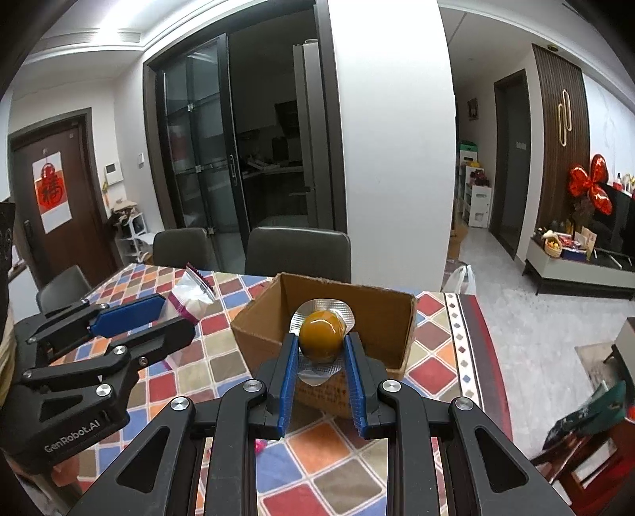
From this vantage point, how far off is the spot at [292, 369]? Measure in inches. ~3.5 inches
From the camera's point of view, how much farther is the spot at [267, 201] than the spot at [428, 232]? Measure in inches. ~88.5 inches
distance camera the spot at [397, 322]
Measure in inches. ~14.5 inches
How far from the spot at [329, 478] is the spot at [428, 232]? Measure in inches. ~50.2 inches
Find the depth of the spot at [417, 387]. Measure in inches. ~14.0 inches
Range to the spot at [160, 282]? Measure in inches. ~29.8 inches
